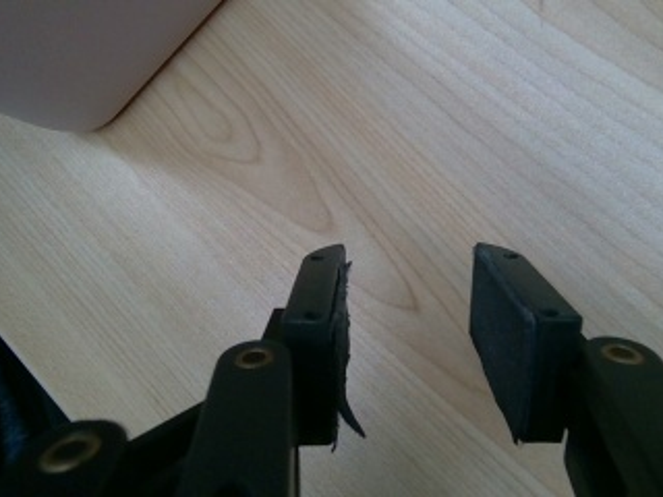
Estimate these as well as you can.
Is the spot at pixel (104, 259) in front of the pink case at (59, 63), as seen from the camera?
Nope.
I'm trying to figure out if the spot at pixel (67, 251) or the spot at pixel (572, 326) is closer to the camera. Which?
spot at pixel (572, 326)
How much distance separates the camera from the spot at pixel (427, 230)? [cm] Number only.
14.8
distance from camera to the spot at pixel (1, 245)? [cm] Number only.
18.6
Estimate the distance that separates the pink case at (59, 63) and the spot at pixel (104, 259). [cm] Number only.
6.8
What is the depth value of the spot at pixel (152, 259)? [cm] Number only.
17.0
